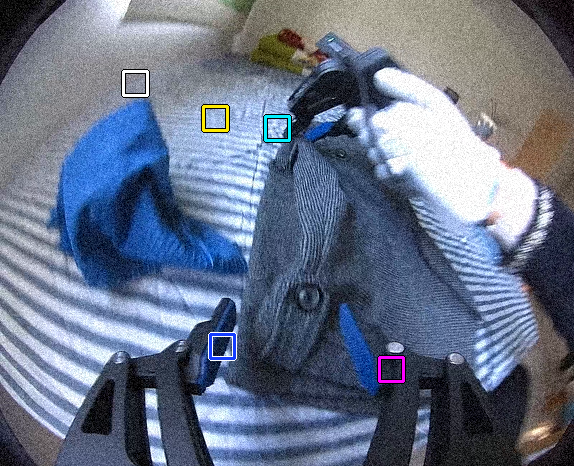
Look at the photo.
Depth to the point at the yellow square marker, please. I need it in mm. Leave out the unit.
384
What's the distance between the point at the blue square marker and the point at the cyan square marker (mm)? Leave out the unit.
438
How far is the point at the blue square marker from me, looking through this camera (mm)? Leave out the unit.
89
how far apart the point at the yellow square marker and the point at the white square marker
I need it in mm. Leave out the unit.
409
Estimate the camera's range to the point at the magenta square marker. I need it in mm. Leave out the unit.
65
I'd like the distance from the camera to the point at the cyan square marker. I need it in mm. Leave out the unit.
417
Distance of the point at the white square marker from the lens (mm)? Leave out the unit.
425
